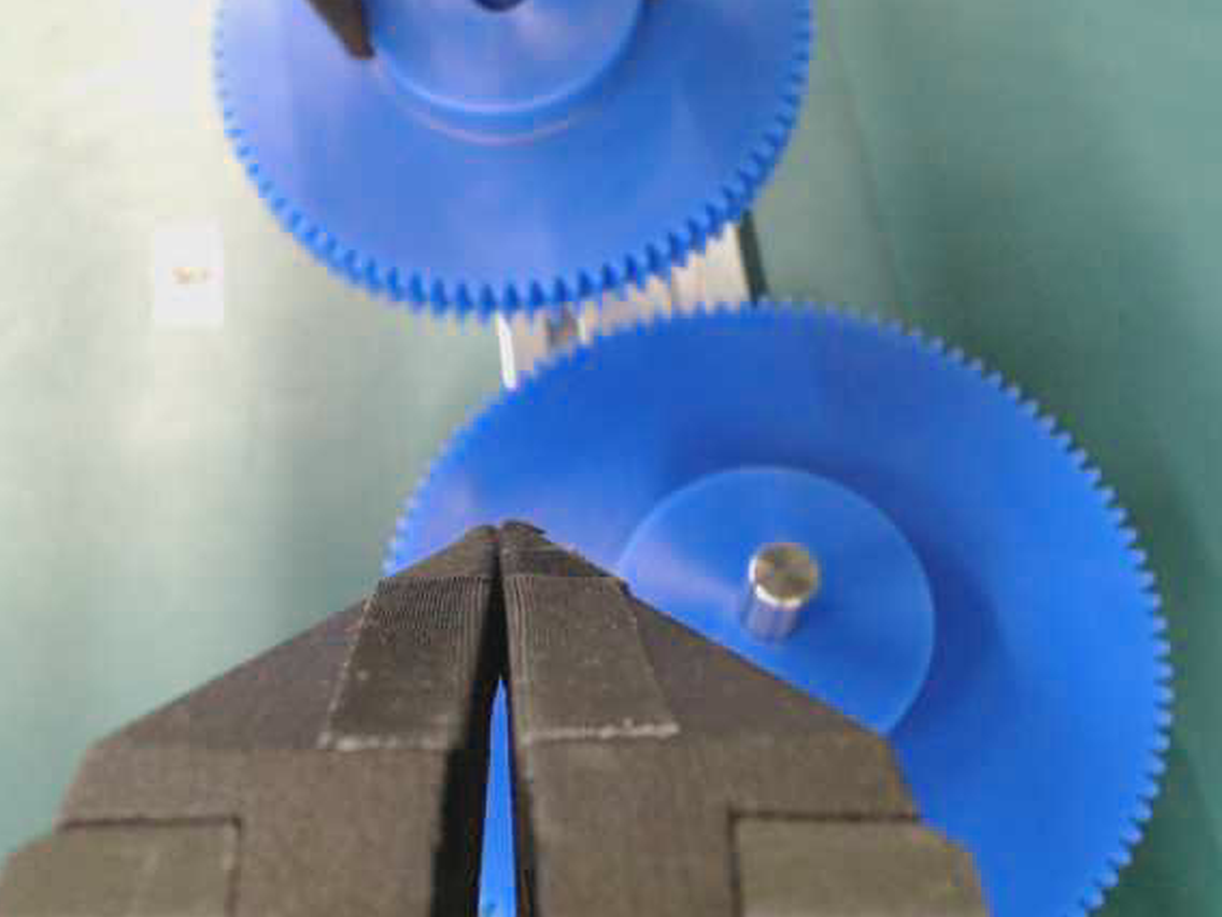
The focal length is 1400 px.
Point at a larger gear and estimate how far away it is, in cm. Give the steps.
Location: (1007, 704)
Edges: (532, 373), (1160, 772)
Size in pixels = sqrt((1160 - 532)**2 + (772 - 373)**2) = 744 px
True size ~ 14.5 cm
Distance = focal length * true size / size in pixels = 1400 * 14.5 / 744 = 27.3 cm
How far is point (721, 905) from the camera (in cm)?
7.6
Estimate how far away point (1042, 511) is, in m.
0.28
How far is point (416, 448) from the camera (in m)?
0.35
